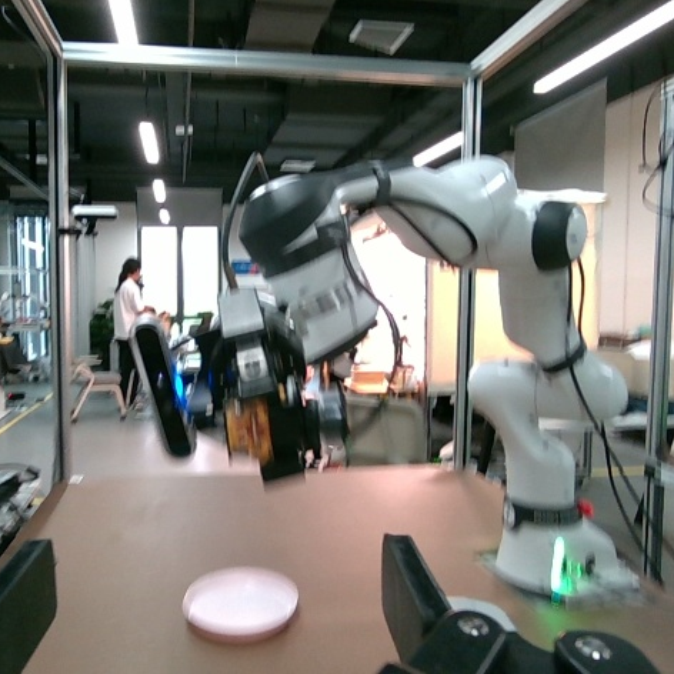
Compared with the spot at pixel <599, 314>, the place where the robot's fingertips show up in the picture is lower.
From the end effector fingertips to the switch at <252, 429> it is 261 mm.
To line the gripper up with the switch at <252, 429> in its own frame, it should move 7 mm right and 31 mm down.
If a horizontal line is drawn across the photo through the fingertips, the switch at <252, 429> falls above it.
